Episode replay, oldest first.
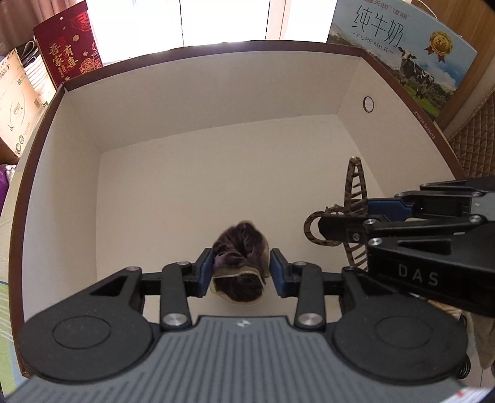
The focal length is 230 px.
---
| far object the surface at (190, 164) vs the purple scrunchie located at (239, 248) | surface at (190, 164) |
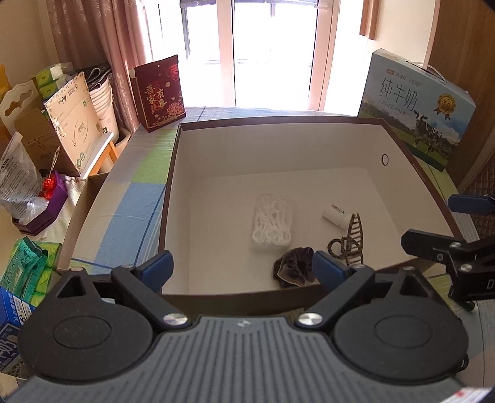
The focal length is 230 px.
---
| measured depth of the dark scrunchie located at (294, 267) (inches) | 10 |
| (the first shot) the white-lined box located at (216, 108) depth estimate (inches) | 10 |
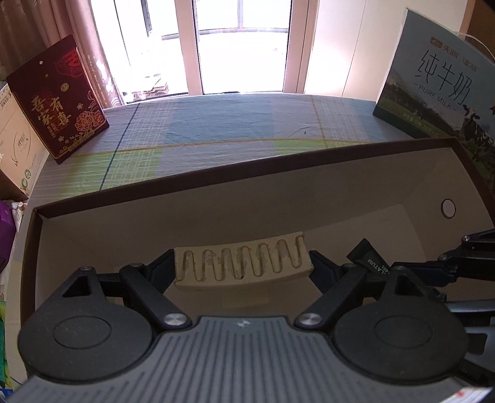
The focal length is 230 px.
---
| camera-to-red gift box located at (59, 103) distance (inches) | 8 |
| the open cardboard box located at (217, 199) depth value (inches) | 5 |
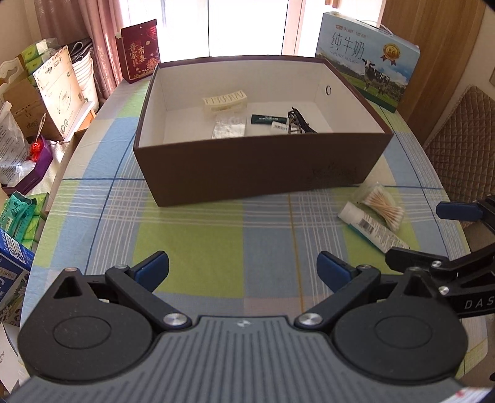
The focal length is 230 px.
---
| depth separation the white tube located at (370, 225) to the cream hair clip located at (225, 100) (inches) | 4 |
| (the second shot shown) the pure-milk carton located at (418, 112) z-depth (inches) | 15 |
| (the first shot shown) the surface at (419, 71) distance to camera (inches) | 11 |
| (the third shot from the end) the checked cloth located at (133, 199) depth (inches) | 15 |
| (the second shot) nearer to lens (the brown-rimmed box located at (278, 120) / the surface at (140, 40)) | brown-rimmed box located at (278, 120) |
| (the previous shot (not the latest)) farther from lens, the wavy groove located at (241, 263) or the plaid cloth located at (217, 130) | plaid cloth |
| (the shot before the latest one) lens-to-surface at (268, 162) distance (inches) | 5 |
